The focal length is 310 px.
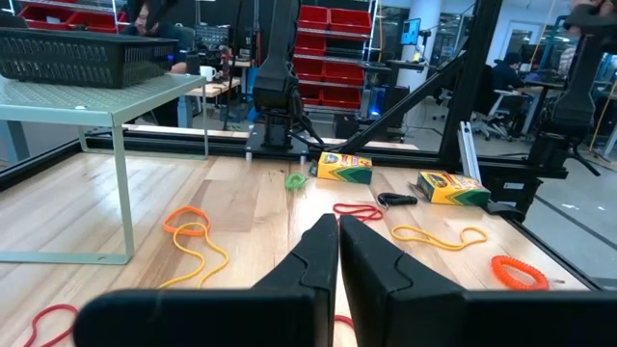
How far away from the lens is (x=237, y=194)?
478 millimetres

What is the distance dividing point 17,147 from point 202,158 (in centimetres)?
240.1

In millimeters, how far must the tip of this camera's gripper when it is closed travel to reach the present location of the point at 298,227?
301

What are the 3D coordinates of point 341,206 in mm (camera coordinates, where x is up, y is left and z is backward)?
(-45, -46, -467)

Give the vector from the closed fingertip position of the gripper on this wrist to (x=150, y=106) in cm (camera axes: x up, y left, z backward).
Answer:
(9.3, 17.9, -21.9)

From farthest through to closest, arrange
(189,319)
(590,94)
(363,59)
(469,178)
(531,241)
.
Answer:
1. (363,59)
2. (590,94)
3. (469,178)
4. (531,241)
5. (189,319)

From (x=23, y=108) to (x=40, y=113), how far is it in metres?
0.012

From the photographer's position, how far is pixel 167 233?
0.366 meters

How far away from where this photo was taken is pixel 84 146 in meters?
0.578

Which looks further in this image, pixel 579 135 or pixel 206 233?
pixel 579 135

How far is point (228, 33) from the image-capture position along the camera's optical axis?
139.36 inches

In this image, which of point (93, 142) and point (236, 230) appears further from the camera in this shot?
point (93, 142)

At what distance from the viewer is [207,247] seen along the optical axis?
350mm

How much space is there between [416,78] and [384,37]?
2.388 ft

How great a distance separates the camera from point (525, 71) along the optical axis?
12.589ft

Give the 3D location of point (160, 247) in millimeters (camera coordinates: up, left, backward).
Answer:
(-78, 166, -342)

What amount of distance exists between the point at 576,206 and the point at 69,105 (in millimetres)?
3371

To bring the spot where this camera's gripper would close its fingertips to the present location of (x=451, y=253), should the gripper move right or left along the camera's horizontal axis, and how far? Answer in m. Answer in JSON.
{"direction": "right", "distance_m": 0.162}

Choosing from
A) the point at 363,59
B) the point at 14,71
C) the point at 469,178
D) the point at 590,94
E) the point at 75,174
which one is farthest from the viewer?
the point at 363,59

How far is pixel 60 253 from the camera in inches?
12.44

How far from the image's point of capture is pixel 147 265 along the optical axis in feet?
1.025

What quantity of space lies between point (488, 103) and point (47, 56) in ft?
13.537

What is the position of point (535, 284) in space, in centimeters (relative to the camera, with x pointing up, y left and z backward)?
(-11.7, -24.2, -33.3)

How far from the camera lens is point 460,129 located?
0.620 m

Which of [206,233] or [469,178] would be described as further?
[469,178]

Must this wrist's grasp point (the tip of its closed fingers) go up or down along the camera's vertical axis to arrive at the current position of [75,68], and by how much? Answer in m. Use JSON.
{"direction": "up", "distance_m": 0.140}

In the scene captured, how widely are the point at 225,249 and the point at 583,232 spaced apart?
9.096ft
